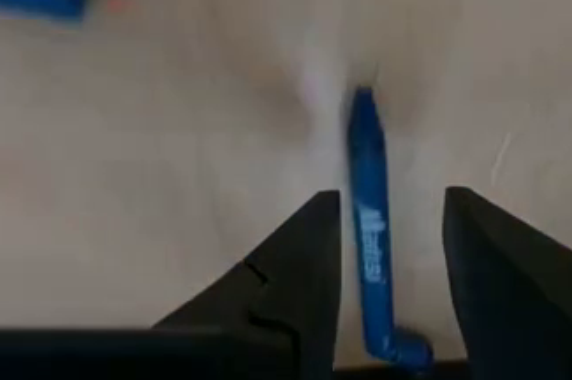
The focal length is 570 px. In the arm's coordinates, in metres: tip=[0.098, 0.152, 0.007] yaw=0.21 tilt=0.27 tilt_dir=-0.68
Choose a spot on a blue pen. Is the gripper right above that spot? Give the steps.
Blue pen: at (374, 226)
Spot straight below the gripper: (376, 169)
Gap right in the picture ≈ 0.000 m
Gap up in the picture ≈ -0.015 m
Picture right, in the arm's axes = (cos(yaw), sin(yaw)) = (cos(0.21), sin(0.21)) = (0.978, 0.208)
Picture up, in the arm's axes = (-sin(yaw), cos(yaw)) = (-0.208, 0.978)
Move = gap right × picture right + gap up × picture up = 0.000 × (0.978, 0.208) + (-0.015) × (-0.208, 0.978) = (0.003, -0.015) m
Target = tip + move = (0.098, 0.152) + (0.003, -0.015) = (0.101, 0.137) m
Length of the move = √(0.003² + (-0.015)²) = 0.015 m
Lined up (within 0.02 m)? 0.015 < 0.02, so yes
